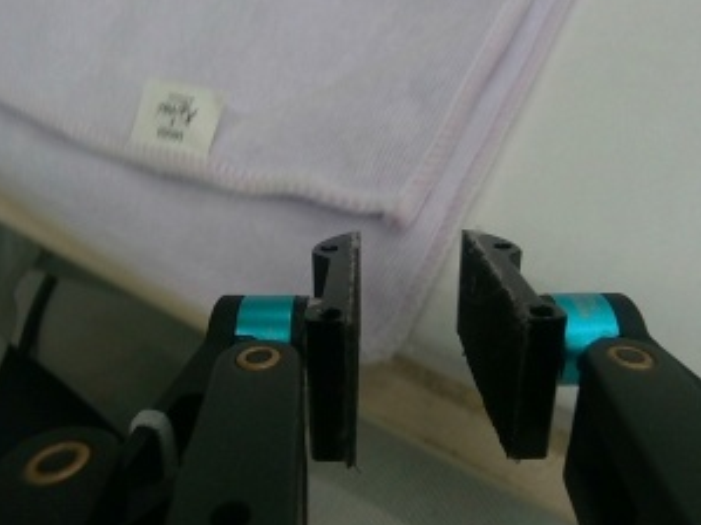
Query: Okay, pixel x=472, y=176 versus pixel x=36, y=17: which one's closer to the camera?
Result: pixel x=472, y=176
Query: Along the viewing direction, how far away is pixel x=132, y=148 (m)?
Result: ~0.154 meters
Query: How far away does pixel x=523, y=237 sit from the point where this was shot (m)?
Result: ~0.123 meters
